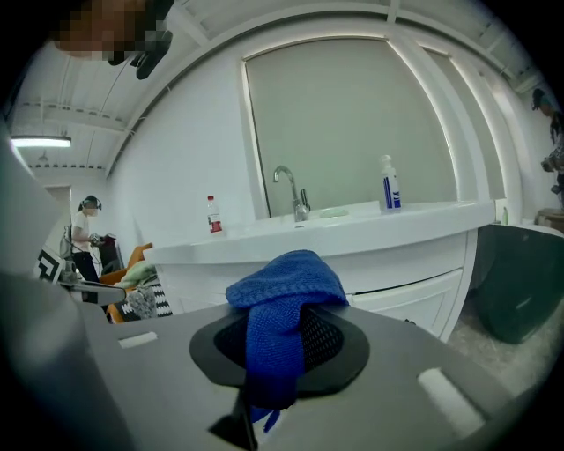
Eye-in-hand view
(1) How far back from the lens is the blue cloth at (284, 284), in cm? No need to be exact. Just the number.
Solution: 8
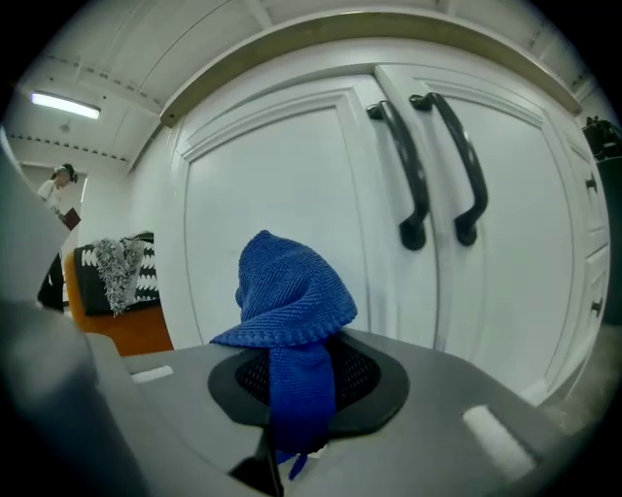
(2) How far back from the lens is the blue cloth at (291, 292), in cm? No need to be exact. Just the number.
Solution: 8
